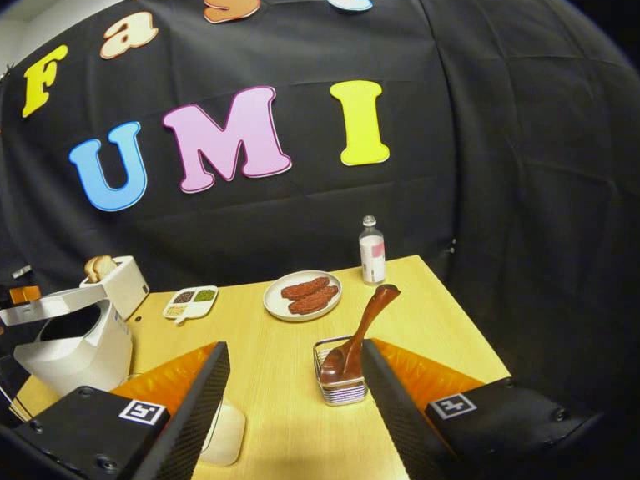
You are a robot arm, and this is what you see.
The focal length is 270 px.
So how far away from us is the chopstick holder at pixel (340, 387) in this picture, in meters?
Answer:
Somewhere near 0.332 m.
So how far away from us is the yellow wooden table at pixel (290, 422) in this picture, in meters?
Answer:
Somewhere near 0.323 m.
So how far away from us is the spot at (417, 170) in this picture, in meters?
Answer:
Somewhere near 0.830 m.
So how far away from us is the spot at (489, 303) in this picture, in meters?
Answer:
Somewhere near 0.837 m.
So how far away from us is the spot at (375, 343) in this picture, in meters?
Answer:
Somewhere near 0.136 m.
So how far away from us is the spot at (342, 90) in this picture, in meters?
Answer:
Somewhere near 0.688 m.
